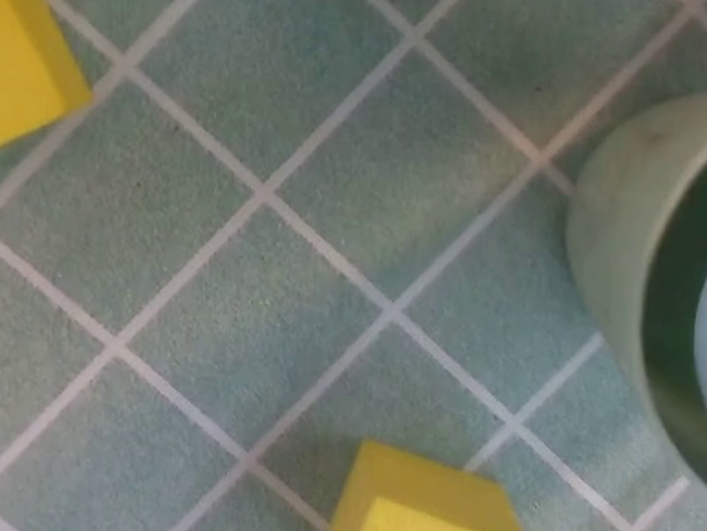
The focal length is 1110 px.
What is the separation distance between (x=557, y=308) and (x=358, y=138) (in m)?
0.06

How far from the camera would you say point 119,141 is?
0.24 meters

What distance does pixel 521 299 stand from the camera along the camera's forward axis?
254 millimetres

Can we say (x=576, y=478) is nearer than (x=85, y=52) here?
No

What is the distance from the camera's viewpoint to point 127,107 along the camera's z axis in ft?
0.80

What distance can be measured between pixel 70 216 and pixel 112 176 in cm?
1.3

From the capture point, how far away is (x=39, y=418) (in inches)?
10.02

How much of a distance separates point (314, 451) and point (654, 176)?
0.376 ft

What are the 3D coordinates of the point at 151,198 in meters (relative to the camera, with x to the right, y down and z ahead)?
(-0.044, -0.015, 0.247)

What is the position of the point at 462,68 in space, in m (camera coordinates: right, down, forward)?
(0.024, -0.044, 0.245)

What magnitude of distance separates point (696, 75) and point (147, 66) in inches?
4.78

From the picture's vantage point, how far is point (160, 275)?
250mm

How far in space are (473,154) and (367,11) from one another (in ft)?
0.13

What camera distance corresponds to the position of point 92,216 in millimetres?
247

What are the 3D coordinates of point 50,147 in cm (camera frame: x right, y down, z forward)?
(-6.5, -2.6, 24.5)

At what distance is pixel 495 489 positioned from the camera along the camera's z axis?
0.838 ft

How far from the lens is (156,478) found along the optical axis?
258mm

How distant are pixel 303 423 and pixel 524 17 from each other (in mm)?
105

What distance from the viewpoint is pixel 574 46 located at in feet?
0.81
